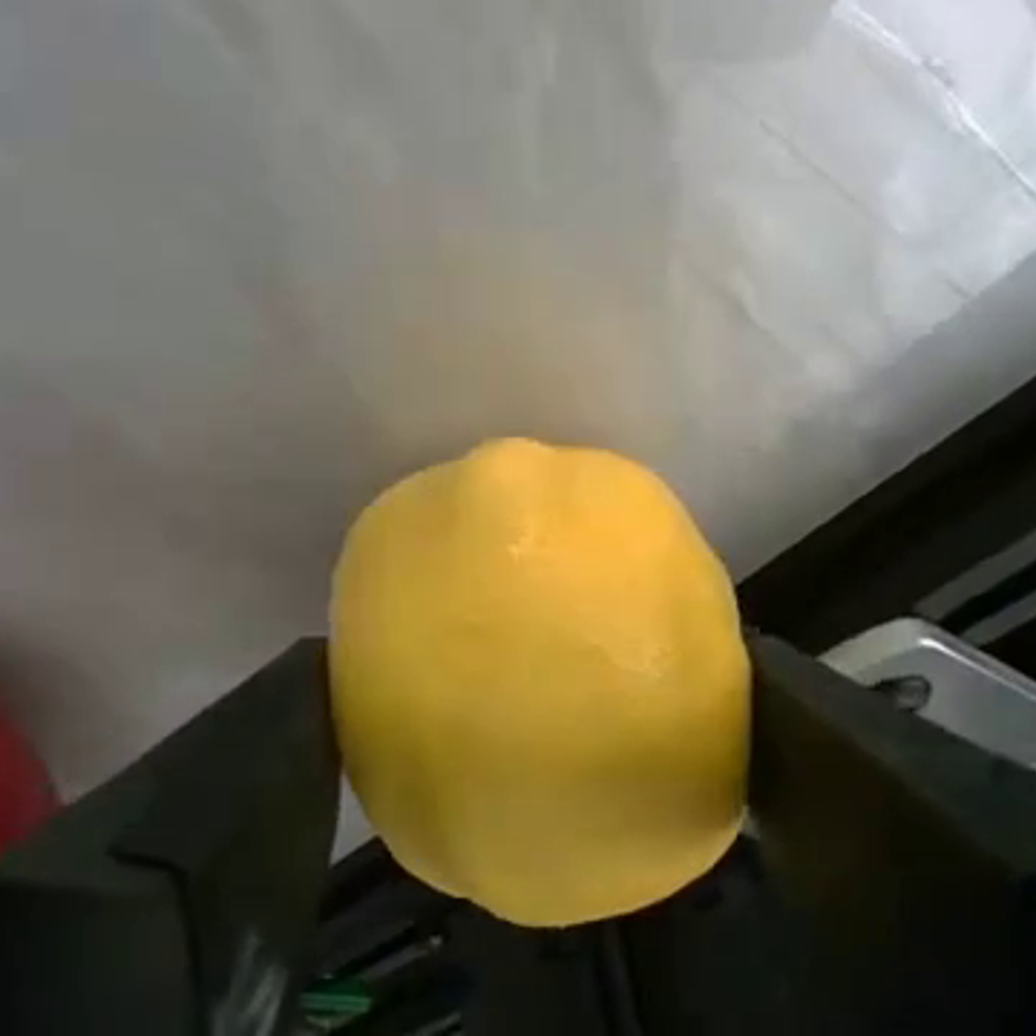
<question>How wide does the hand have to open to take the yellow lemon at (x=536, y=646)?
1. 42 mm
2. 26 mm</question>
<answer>1</answer>
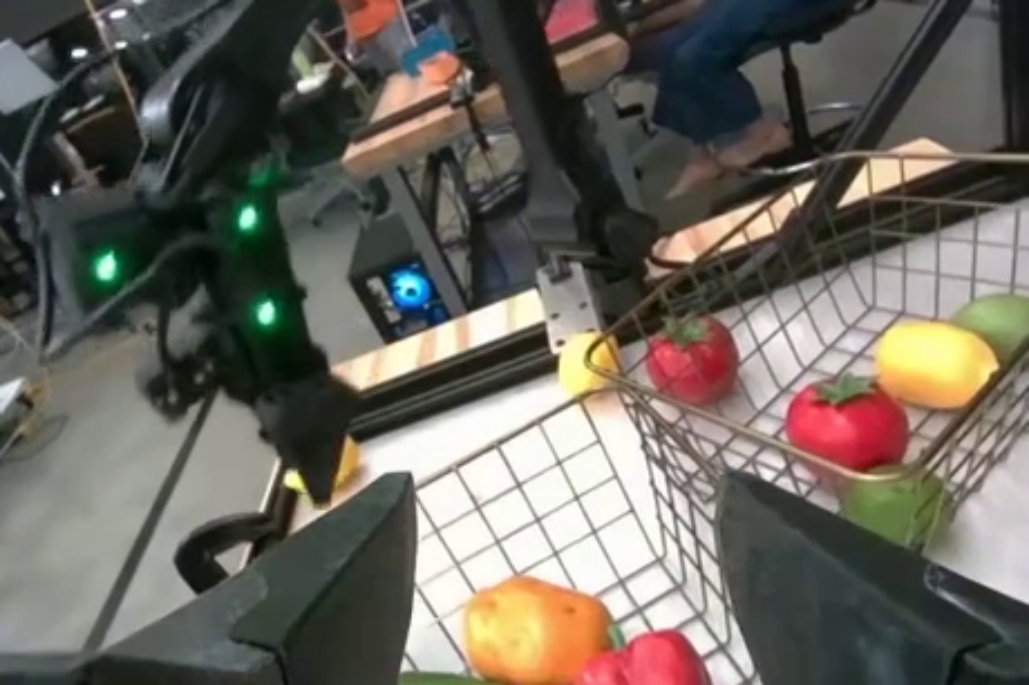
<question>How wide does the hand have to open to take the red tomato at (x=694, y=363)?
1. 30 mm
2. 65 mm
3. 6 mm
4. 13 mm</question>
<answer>2</answer>
